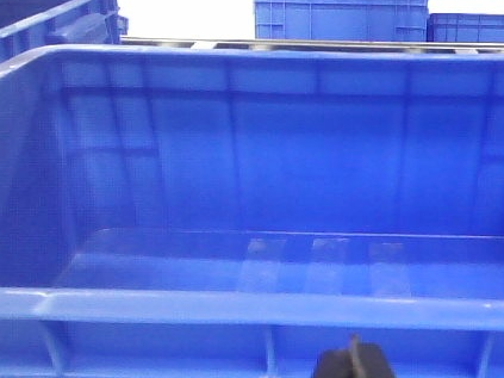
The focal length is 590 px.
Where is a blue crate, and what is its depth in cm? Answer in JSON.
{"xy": [288, 14], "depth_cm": 144.3}
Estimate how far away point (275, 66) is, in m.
0.45
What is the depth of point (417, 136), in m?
0.47
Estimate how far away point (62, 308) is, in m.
0.18
